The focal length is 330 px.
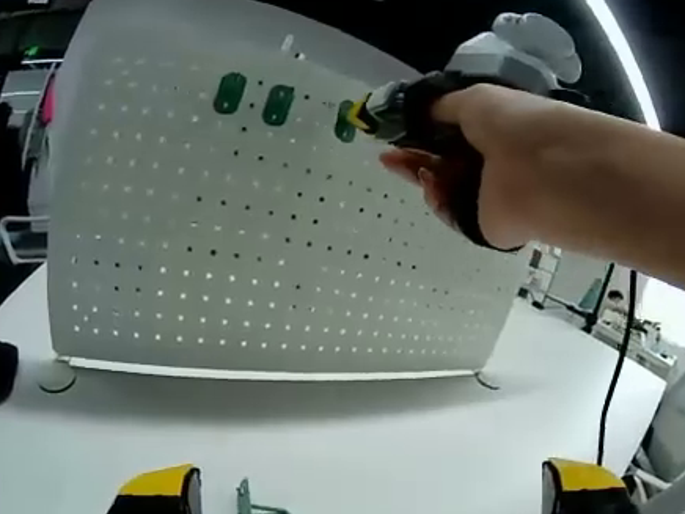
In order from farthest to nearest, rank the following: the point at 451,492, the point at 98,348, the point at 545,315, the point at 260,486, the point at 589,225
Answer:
1. the point at 545,315
2. the point at 98,348
3. the point at 451,492
4. the point at 260,486
5. the point at 589,225

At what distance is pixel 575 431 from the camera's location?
43.0cm

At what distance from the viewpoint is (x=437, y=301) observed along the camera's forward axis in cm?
48.3

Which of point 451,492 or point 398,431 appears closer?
point 451,492

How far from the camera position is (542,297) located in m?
2.005

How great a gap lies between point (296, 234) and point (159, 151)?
0.573 ft

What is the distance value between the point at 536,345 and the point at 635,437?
518 millimetres

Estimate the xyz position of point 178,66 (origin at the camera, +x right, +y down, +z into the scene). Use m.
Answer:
(-0.162, -0.194, 0.261)

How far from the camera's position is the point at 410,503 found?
244 mm

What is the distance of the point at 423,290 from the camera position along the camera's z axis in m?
0.464

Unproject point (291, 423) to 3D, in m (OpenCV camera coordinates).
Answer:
(-0.059, 0.178, 0.326)

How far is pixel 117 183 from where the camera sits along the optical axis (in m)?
0.269

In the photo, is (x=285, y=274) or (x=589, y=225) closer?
(x=589, y=225)

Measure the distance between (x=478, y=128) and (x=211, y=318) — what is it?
0.322 metres

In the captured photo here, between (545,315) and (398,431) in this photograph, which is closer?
(398,431)

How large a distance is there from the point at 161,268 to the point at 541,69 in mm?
360

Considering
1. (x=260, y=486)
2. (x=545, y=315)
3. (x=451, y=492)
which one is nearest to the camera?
(x=260, y=486)

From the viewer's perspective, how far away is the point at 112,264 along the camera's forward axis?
28.6 cm

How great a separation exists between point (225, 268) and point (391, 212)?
0.206 metres

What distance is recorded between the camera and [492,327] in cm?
56.3

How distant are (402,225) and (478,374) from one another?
0.368m

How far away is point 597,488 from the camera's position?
0.056 metres

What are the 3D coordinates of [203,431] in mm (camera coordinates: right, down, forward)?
(-141, 163, 272)
